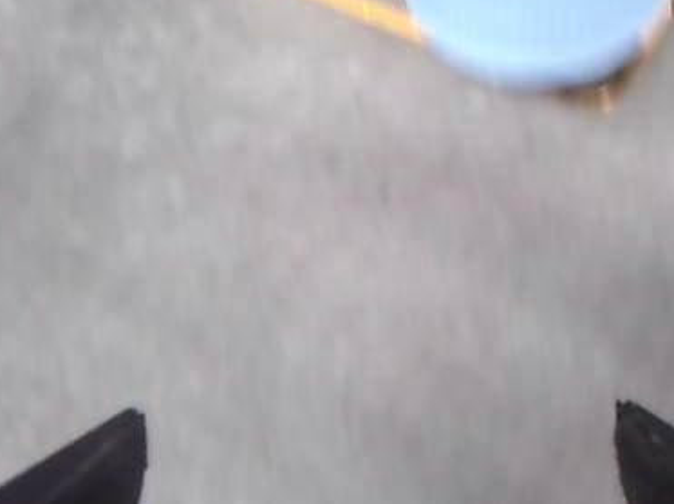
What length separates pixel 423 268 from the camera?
26.5cm

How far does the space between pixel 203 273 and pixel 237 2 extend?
0.385 feet

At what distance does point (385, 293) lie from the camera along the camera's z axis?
0.264m

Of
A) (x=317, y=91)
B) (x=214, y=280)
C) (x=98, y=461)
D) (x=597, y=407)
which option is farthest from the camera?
(x=317, y=91)

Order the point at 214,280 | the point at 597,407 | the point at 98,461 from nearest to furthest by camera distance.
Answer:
1. the point at 98,461
2. the point at 597,407
3. the point at 214,280

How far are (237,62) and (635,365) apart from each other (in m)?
0.183

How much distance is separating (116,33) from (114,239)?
0.093 metres

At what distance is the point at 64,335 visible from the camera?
11.11 inches

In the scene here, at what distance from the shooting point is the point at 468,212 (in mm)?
270

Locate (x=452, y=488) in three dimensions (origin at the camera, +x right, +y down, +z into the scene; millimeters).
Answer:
(33, 68, 235)

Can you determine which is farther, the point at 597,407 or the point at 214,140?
the point at 214,140

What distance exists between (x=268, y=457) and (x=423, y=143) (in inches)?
4.64

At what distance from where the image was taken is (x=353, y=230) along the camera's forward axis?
10.87 inches

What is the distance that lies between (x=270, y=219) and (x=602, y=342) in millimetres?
118

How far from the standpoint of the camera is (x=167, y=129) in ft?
1.016

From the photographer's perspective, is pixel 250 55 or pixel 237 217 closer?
pixel 237 217

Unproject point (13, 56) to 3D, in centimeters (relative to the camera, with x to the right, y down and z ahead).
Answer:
(-13.1, -8.0, 34.0)

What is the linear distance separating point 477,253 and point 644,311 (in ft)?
0.177

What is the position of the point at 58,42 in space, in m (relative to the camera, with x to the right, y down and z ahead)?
(-0.113, -0.085, 0.338)

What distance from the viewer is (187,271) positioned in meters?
0.282

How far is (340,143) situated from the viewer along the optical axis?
0.956ft

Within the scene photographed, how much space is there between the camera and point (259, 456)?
0.822ft

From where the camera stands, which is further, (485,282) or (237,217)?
(237,217)
